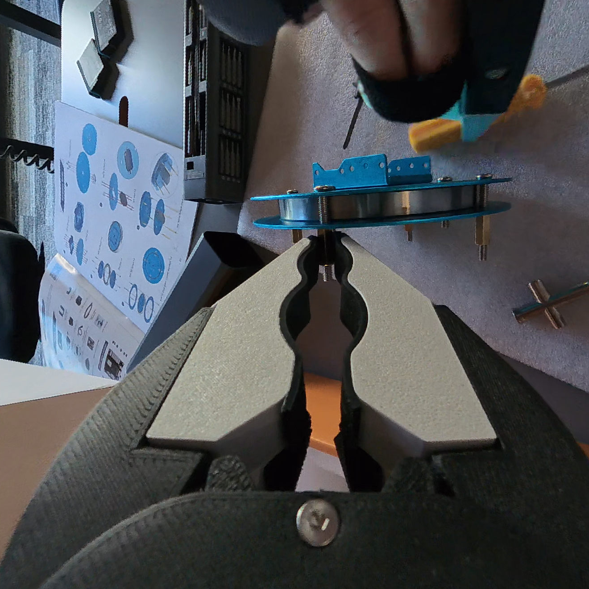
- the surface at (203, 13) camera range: 27.0 centimetres
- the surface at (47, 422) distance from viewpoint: 26.4 centimetres
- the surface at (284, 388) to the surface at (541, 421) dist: 5.0 centimetres
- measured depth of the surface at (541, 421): 6.4 centimetres
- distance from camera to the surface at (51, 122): 216.9 centimetres
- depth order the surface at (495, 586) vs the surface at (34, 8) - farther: the surface at (34, 8)
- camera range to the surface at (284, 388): 7.6 centimetres
